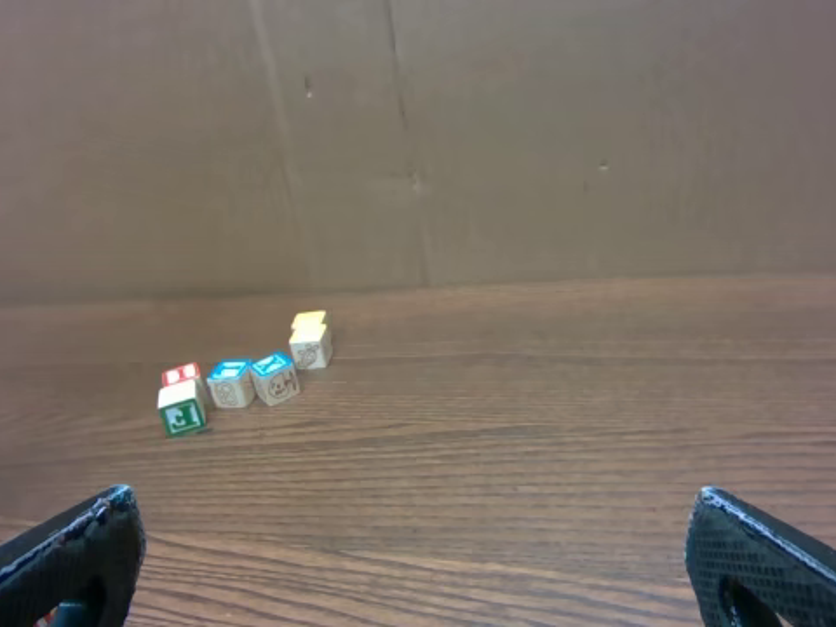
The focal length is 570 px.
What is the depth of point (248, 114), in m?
0.617
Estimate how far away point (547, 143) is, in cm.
55.3
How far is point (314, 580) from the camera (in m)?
0.312
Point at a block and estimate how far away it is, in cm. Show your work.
Pixel: (270, 371)
Opposite edges: (267, 357), (282, 401)
Span in the image = √((282 - 267)² + (401 - 357)²) = 46 px
Real span ≈ 4.0 cm
Depth = focal length · real span / span in the image = 570 · 4.0 / 46 = 49.6 cm
